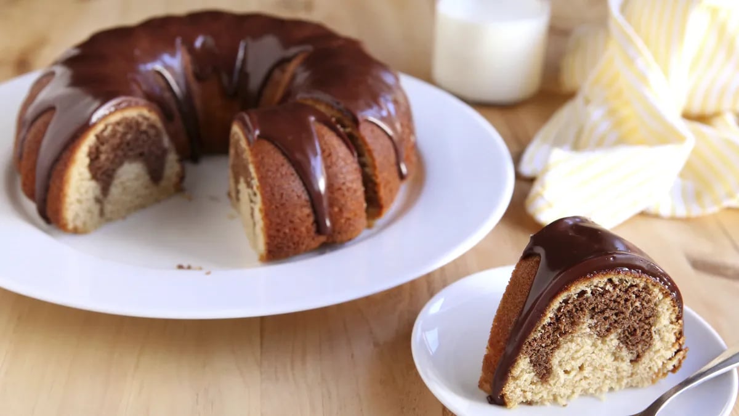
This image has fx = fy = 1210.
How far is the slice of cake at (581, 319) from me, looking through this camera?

20.9 inches.

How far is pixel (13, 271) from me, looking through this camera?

23.0 inches.

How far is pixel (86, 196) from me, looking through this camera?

26.9 inches.

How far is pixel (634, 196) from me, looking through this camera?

27.4 inches.

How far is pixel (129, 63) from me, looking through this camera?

28.3 inches.

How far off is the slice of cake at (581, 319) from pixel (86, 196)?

11.9 inches.

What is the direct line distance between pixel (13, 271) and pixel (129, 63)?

7.1 inches.

